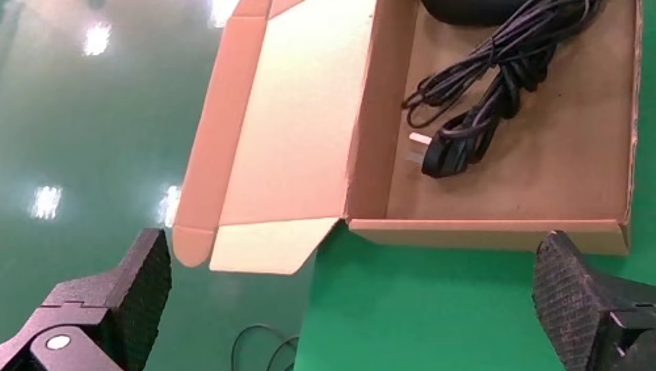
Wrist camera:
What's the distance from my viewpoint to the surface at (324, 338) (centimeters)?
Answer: 44.0
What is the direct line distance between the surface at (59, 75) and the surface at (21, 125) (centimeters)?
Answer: 22.8
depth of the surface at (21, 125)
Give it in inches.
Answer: 80.4
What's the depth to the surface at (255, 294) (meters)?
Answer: 1.353
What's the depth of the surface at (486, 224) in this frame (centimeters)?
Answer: 37.0
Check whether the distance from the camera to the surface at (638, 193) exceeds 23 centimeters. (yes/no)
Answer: yes
